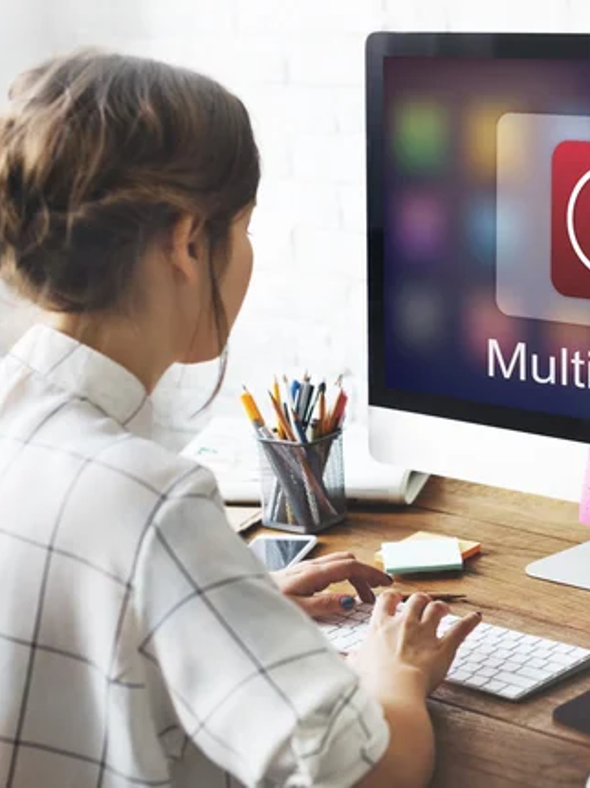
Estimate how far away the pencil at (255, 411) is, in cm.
163.3
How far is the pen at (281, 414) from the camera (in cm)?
162.8
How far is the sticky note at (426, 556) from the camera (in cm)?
152.7
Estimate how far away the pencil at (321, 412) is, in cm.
163.2
